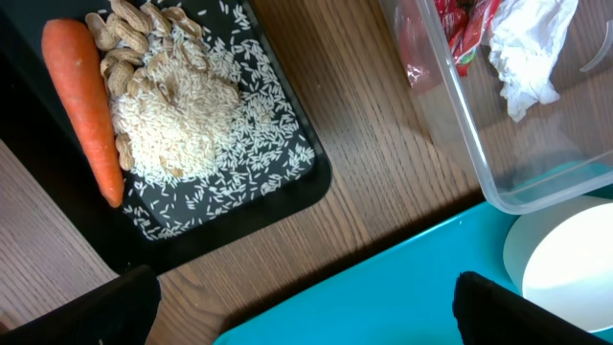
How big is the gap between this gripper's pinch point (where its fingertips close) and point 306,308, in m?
0.23

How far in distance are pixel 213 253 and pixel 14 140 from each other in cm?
16.4

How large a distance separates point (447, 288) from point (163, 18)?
0.33 meters

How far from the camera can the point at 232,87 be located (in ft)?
0.75

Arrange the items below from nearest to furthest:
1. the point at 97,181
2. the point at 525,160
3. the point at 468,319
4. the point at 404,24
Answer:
the point at 468,319 → the point at 404,24 → the point at 97,181 → the point at 525,160

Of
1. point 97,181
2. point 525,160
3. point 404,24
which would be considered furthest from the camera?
point 525,160

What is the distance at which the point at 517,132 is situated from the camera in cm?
25.6

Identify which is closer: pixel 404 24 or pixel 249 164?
pixel 404 24

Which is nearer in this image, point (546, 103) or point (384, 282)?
point (546, 103)

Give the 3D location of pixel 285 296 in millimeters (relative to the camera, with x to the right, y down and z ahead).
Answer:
(-21, 120, 301)

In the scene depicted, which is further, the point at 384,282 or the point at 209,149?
the point at 384,282

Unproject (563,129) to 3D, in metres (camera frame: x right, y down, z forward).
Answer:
(0.213, -0.036, 0.257)

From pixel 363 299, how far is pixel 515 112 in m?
0.21

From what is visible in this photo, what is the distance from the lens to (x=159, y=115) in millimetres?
226

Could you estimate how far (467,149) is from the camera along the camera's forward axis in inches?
6.26

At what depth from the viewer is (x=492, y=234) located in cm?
28.3

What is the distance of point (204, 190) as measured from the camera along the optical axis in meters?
0.26

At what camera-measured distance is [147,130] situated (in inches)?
9.13

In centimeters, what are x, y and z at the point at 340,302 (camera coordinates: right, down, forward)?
(3.1, 12.5, 30.2)

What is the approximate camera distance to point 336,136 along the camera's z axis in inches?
9.94

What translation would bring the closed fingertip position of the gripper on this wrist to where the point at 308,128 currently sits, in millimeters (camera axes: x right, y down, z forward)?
(2, -68, 150)

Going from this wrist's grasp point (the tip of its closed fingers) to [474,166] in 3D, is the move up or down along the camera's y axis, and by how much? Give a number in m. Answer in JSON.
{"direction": "up", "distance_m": 0.037}

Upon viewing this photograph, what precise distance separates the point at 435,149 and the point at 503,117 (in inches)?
2.33

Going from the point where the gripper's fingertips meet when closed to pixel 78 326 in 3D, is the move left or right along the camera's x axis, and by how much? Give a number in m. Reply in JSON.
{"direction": "left", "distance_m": 0.046}

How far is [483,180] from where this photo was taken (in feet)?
0.53

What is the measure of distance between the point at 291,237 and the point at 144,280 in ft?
0.65

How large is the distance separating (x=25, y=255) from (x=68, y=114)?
0.16m
